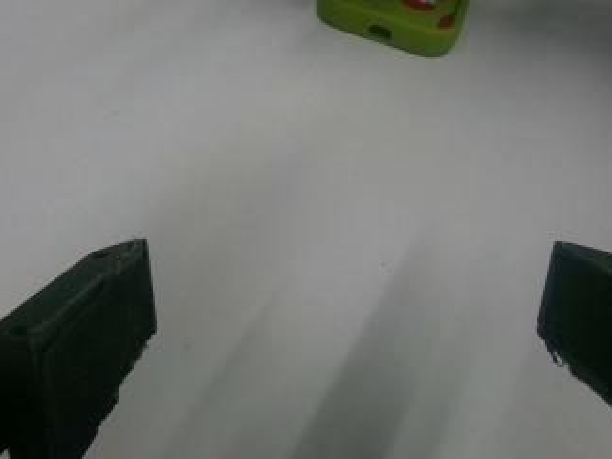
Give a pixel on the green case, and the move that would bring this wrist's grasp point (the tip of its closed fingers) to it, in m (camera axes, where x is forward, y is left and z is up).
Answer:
[394, 21], offset (0.093, -0.033, 0.110)

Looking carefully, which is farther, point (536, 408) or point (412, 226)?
point (412, 226)

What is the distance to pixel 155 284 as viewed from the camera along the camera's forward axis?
0.137 m

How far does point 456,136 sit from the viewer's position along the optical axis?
186 millimetres

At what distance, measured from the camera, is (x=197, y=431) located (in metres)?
0.117

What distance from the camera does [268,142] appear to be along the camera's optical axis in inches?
6.79

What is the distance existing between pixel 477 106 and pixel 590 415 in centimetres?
13.7

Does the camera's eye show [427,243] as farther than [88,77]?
No

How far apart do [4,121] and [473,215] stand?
0.191 metres

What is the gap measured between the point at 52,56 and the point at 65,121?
0.138 ft

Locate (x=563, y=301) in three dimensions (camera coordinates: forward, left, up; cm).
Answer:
(7.9, -5.0, -1.4)

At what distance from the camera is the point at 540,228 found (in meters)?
0.165

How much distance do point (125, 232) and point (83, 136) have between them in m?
0.050

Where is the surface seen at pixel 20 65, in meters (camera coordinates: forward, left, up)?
(0.181, 0.126, 0.072)

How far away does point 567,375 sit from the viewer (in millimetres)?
136

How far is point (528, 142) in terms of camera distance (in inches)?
7.44

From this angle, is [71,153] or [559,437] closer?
[559,437]

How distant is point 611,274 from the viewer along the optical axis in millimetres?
70
